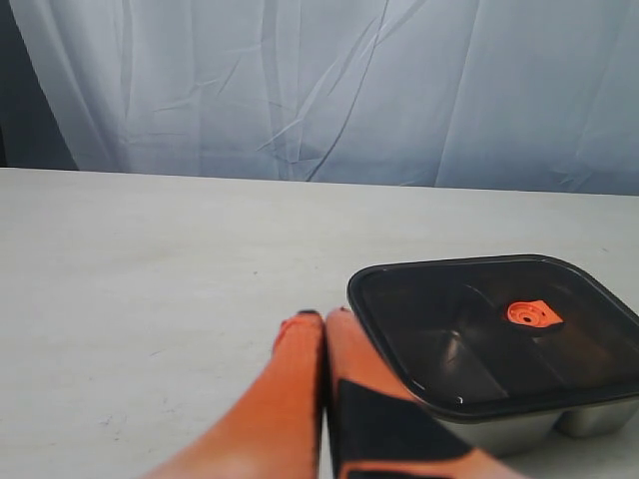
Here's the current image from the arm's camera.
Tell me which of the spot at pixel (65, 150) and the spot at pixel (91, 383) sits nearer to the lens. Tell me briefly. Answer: Going with the spot at pixel (91, 383).
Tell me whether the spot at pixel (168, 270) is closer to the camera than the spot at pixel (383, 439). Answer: nope
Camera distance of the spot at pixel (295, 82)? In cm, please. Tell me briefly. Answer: Depth: 73.5 centimeters.
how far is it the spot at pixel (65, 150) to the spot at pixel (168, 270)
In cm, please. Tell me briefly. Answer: Looks like 40.5 centimeters.
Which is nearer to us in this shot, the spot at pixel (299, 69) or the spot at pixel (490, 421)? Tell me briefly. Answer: The spot at pixel (490, 421).
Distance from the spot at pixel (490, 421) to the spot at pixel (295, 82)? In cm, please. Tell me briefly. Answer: Around 56.9 centimeters.
